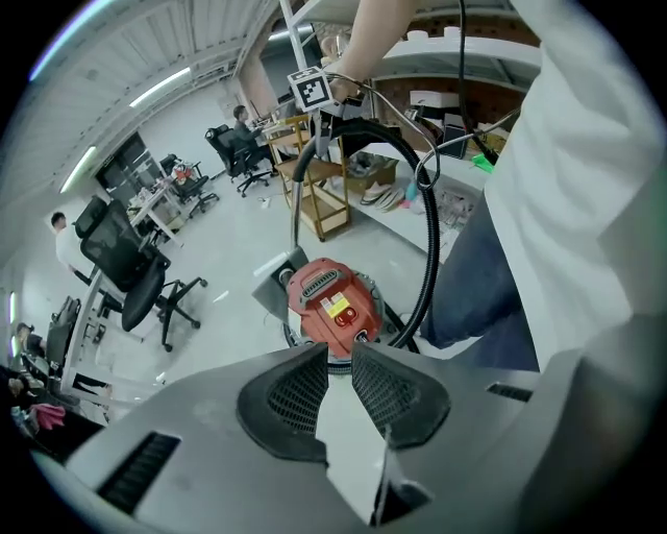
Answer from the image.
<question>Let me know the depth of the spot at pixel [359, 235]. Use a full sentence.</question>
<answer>In camera coordinates, the spot at pixel [359, 235] has a depth of 1151mm.</answer>
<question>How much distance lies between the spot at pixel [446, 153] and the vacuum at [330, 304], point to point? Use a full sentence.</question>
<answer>The spot at pixel [446, 153] and the vacuum at [330, 304] sit about 707mm from each other.</answer>
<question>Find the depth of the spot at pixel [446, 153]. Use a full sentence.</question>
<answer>Seen from the camera, the spot at pixel [446, 153] lies at a depth of 470mm.</answer>
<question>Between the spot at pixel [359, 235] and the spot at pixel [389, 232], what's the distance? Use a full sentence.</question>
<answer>The segment joining the spot at pixel [359, 235] and the spot at pixel [389, 232] has a length of 224mm.</answer>
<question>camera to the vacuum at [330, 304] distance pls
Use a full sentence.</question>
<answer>The vacuum at [330, 304] sits 411mm from the camera.</answer>
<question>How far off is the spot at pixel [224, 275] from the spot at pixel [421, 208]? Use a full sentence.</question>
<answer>The distance from the spot at pixel [421, 208] to the spot at pixel [224, 275] is 1563mm.</answer>
